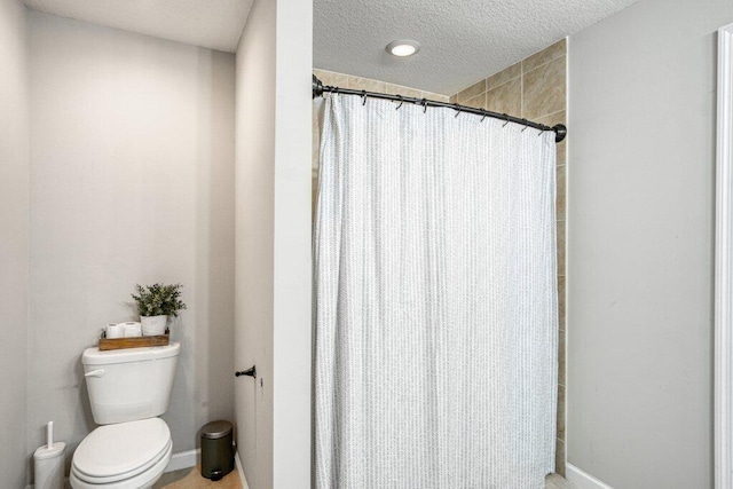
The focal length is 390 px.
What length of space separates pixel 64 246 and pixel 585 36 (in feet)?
9.48

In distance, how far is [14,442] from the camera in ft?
5.69

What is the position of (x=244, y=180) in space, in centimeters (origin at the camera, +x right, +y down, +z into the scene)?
(-63, -33, 203)

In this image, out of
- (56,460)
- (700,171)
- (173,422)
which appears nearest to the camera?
(700,171)

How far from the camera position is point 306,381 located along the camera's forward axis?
145 cm

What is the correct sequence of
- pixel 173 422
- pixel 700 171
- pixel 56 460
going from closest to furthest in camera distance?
pixel 700 171
pixel 56 460
pixel 173 422

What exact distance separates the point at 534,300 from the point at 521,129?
0.87 meters

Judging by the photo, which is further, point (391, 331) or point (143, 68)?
point (143, 68)

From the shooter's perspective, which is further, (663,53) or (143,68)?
(143,68)

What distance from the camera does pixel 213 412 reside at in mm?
2301

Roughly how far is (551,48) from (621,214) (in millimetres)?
1036

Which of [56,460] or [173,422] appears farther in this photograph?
[173,422]

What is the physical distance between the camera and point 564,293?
2131 mm

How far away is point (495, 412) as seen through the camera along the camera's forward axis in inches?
72.2

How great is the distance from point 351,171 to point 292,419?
0.97 m

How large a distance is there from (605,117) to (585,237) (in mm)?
600

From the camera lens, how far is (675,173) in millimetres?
1655

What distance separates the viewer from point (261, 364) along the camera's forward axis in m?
1.60

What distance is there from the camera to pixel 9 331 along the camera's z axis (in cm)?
171

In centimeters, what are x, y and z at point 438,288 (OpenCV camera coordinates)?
(31, 19, 172)

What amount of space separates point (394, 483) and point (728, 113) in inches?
76.4

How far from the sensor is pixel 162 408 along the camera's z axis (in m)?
2.03

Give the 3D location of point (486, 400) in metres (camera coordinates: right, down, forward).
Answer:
(0.55, 0.72, 1.82)
